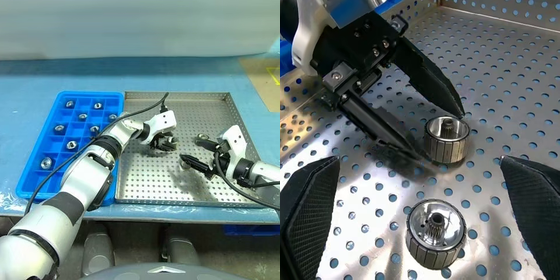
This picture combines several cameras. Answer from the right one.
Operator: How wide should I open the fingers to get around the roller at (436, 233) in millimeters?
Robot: Width-wise, the roller at (436, 233) comes in at 34 millimetres.
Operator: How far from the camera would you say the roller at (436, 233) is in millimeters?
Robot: In this image, the depth of the roller at (436, 233) is roughly 136 millimetres.
